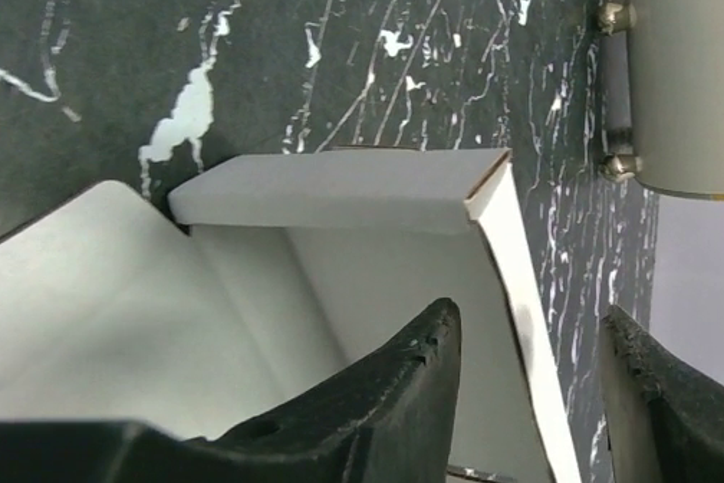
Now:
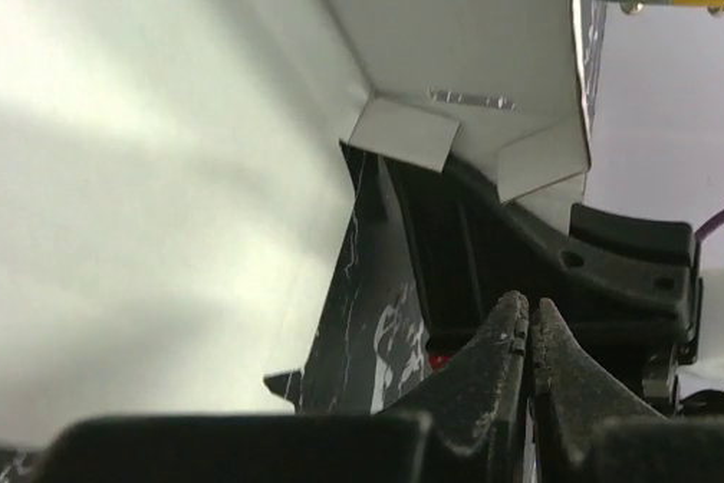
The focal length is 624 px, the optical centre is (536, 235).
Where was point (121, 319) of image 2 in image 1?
out of view
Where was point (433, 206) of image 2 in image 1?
moved
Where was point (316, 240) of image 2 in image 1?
out of view
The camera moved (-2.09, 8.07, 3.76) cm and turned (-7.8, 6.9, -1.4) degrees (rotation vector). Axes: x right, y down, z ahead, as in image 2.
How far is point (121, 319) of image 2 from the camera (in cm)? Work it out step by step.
Match in image 1: out of view, so can't triangulate
Depth by eye ≈ 12.8 cm
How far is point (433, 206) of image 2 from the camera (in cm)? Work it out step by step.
Match in image 1: it moved, so can't triangulate
Depth by eye ≈ 21.0 cm
